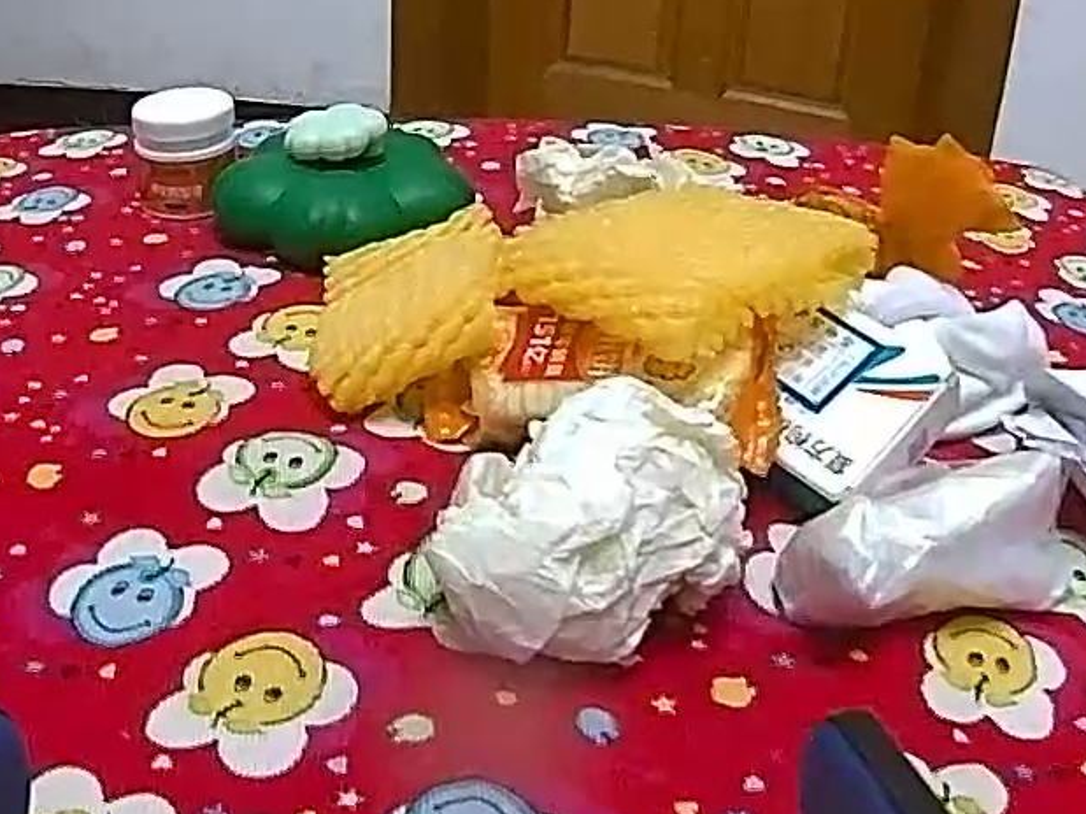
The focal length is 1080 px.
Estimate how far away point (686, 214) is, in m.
0.281
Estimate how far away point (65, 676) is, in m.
0.215
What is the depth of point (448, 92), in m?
1.807
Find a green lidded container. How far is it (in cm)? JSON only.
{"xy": [337, 193], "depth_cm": 37.2}
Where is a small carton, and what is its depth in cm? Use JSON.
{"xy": [855, 395], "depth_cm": 25.5}
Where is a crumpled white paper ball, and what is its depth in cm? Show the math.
Pixel: (592, 523)
Edges: (523, 445), (648, 629)
Apparent size = sqrt((648 - 523)**2 + (629 - 445)**2) = 222 px
Actual size ~ 4.4 cm
Distance from the camera = focal length * actual size / apparent size = 1080 * 4.4 / 222 = 21.4 cm
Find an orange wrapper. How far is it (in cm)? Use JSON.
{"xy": [943, 202], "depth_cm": 29.1}
